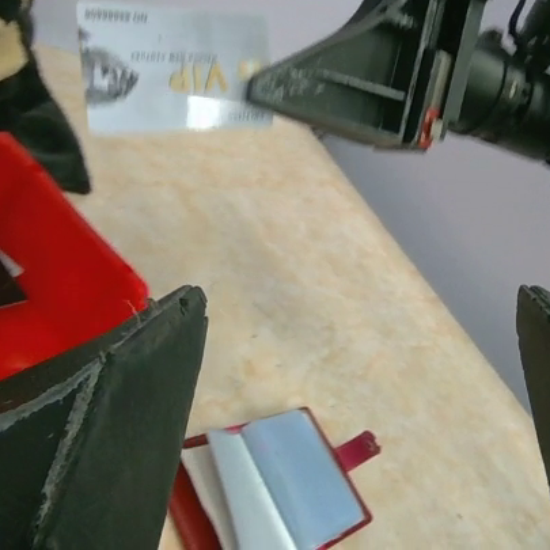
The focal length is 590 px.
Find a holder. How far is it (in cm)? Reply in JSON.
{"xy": [270, 485], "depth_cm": 40.5}
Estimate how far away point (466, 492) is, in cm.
56.8
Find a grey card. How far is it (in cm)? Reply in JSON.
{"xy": [169, 68], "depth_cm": 25.9}
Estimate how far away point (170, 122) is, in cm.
26.3
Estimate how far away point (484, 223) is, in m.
0.908
